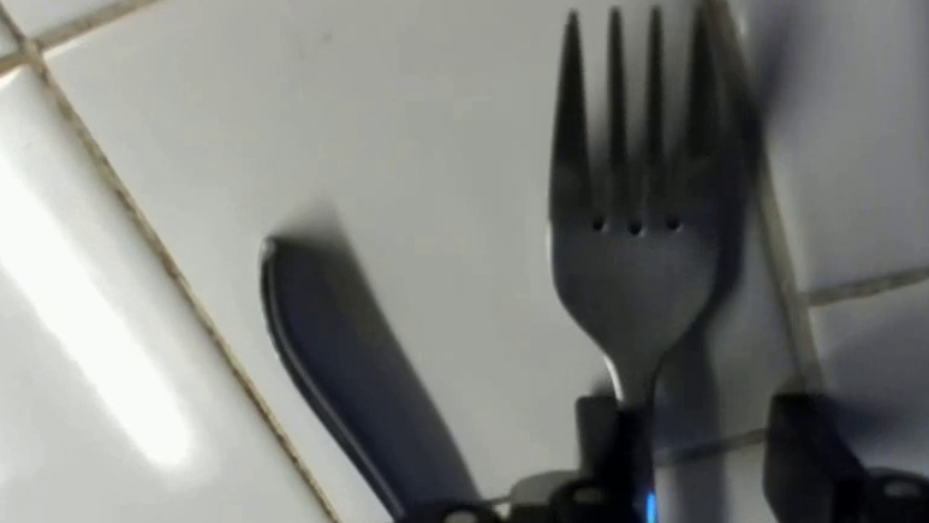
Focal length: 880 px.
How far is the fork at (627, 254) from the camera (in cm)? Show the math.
Physical span ≈ 2.8 cm
Edge pixels: (551, 254), (718, 254)
Span in the image = 718 − 551 = 167 px
Depth = focal length × physical span ÷ span in the image = 880 × 2.8 ÷ 167 = 14.8 cm
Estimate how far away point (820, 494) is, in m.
0.138
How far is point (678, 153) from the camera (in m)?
0.141
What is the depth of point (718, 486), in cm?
17.8
